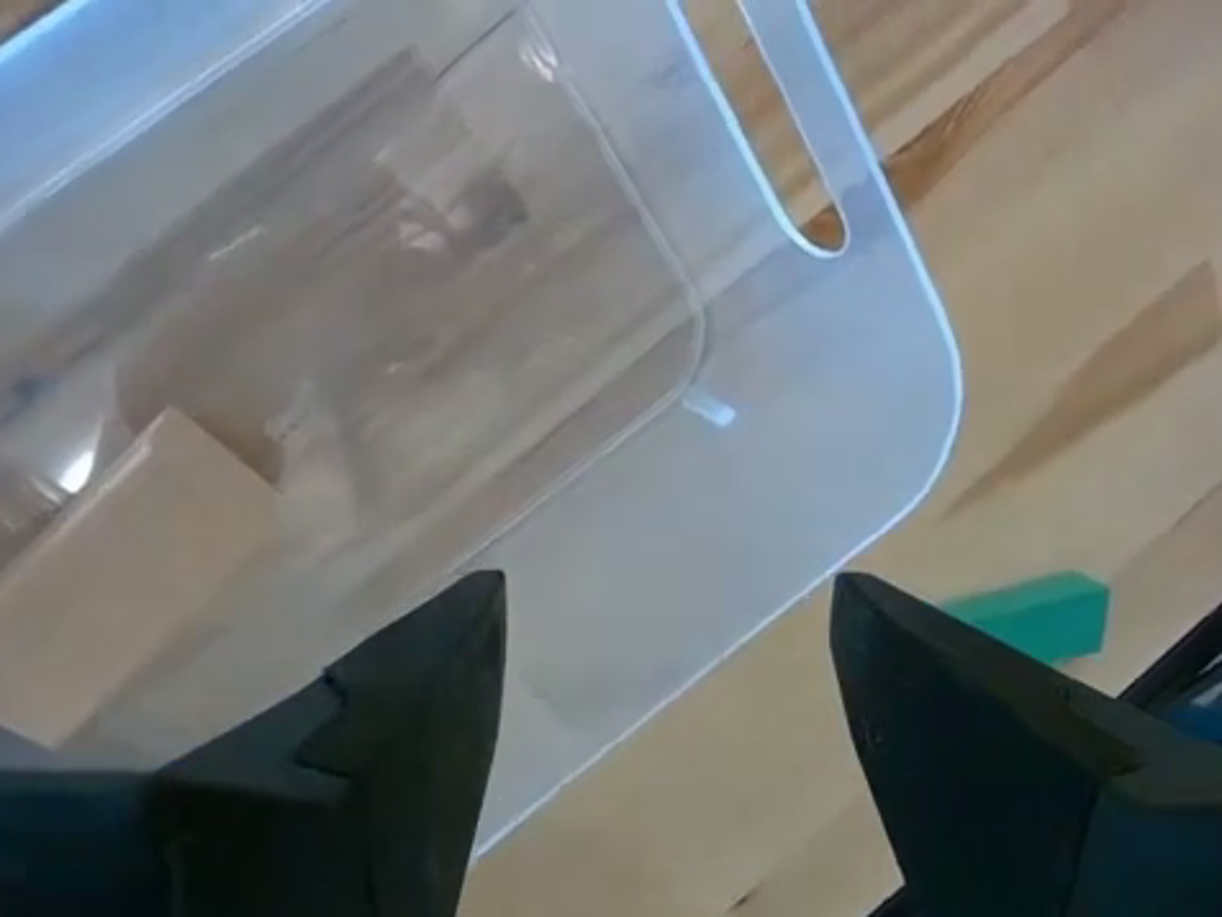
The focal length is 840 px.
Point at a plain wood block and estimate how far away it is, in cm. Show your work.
Position in the image: (165, 527)
Opposite edges: (49, 533), (163, 648)
Apparent size = √((163 - 49)² + (648 - 533)²) = 162 px
Real size ≈ 3.0 cm
Depth = focal length × real size / apparent size = 840 × 3.0 / 162 = 15.6 cm
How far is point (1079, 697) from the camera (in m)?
0.07
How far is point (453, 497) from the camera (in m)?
0.21
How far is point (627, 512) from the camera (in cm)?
22.6
